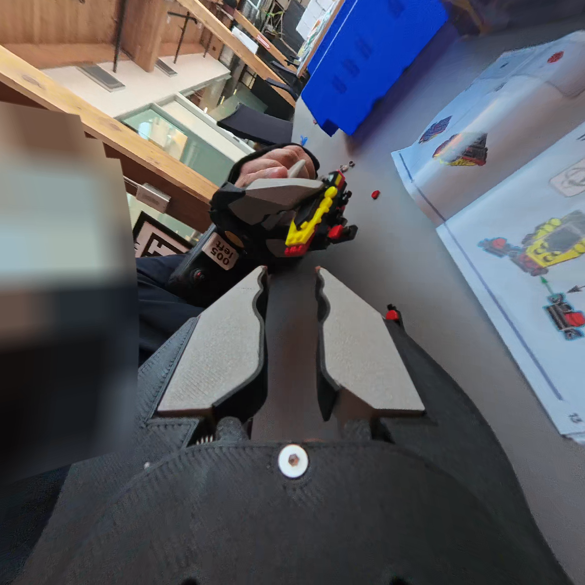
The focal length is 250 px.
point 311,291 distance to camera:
292mm
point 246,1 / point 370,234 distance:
7521mm
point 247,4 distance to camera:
4971mm
